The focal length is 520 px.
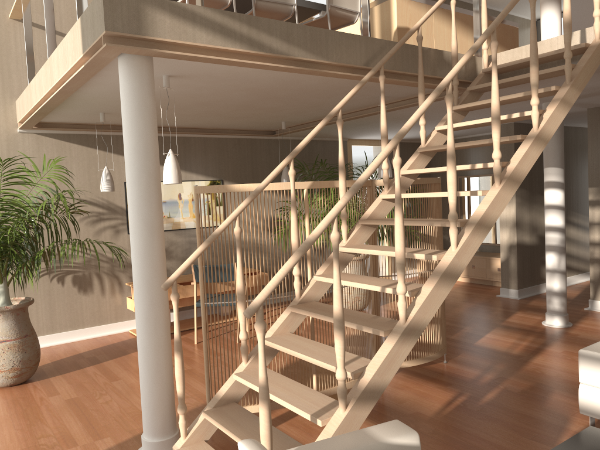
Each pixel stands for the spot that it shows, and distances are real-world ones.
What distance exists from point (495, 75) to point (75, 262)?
4921 mm

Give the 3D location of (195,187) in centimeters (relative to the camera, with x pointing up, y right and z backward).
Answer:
(25, -68, -340)

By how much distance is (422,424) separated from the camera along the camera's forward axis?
343 cm

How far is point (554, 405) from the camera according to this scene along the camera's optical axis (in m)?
3.63

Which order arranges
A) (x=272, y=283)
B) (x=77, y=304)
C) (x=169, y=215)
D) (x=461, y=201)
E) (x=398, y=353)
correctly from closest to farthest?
(x=272, y=283) < (x=398, y=353) < (x=77, y=304) < (x=169, y=215) < (x=461, y=201)

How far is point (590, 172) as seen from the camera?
6149mm

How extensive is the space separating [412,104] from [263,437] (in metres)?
3.92

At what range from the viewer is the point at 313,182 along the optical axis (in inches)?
143

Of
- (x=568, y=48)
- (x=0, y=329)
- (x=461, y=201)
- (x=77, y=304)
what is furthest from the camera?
(x=461, y=201)

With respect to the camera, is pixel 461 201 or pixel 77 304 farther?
pixel 461 201

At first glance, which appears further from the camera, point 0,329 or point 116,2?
point 0,329

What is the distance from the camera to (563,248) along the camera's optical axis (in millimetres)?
5550

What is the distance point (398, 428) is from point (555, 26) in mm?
4922

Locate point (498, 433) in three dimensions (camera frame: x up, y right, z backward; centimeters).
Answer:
(-131, 124, -325)

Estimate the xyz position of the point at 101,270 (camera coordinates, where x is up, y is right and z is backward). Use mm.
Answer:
(-537, -2347, -6147)

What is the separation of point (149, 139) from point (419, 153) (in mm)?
2052

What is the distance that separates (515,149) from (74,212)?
5.53 m

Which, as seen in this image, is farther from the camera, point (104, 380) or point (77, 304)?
point (77, 304)

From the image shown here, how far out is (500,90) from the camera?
184 inches

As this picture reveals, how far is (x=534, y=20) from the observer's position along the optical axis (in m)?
3.27

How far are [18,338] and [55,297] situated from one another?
143 centimetres

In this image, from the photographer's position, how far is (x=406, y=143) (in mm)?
9085

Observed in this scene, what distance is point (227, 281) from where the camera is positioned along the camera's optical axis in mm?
3445
